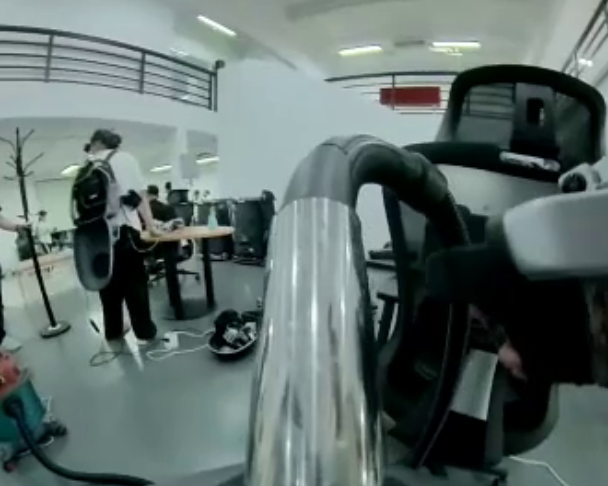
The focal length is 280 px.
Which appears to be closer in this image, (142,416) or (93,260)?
(142,416)

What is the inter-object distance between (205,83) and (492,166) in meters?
6.477

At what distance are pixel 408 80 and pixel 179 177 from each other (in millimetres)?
4790

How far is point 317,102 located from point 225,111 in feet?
6.451

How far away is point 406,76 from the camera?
18.117 ft

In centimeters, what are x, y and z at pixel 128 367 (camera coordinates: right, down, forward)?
(-117.5, 75.1, 152.4)

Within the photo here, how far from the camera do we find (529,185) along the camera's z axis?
0.402 metres

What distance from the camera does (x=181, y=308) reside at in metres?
2.346

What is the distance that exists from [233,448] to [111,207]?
1632 millimetres

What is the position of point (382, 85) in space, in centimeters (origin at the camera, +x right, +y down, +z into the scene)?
(157.8, -335.9, 572.4)

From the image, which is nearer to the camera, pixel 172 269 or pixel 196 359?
pixel 196 359

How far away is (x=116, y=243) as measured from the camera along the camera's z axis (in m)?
1.776

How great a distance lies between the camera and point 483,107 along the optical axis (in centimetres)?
45.4

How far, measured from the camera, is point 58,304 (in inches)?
107.17

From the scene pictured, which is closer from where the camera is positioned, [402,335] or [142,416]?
[402,335]

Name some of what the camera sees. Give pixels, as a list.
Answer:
- chrome tube (314, 358)

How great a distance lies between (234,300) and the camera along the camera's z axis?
111.28 inches

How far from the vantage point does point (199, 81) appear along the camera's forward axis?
547.2 centimetres
